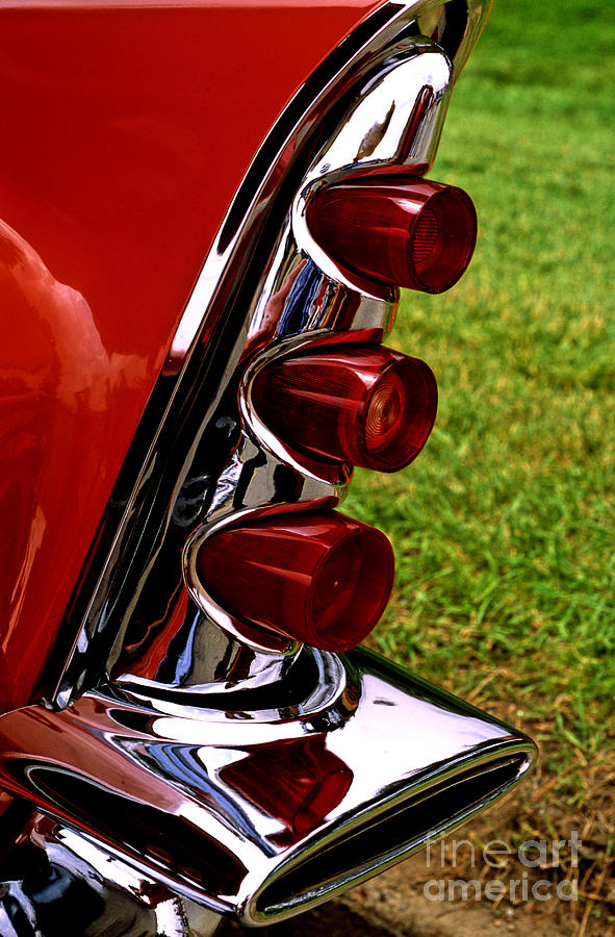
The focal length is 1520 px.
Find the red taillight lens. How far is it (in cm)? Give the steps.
Pixel: (301, 576)
Edge pixels: (197, 563), (390, 586)
Apparent size = sqrt((390 - 197)^2 + (586 - 563)^2) = 194 px
Real size ≈ 12.0 cm
Depth = focal length * real size / apparent size = 1520 * 12.0 / 194 = 94.0 cm
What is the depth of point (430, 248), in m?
0.930
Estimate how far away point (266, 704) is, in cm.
97.1
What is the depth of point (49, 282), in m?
0.924
